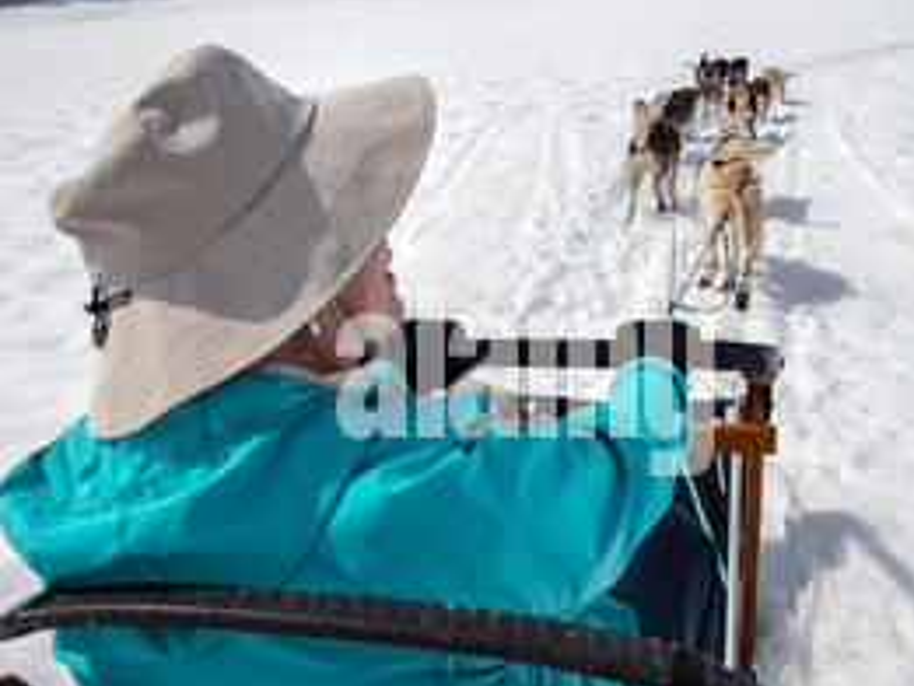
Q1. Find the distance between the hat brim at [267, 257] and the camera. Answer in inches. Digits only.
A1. 34.7

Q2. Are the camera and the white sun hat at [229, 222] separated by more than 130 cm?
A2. Nope.

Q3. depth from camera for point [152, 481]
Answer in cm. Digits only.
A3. 80.1

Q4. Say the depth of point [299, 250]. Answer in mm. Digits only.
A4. 894

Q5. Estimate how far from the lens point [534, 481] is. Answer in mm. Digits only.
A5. 843

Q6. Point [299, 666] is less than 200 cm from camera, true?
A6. Yep.

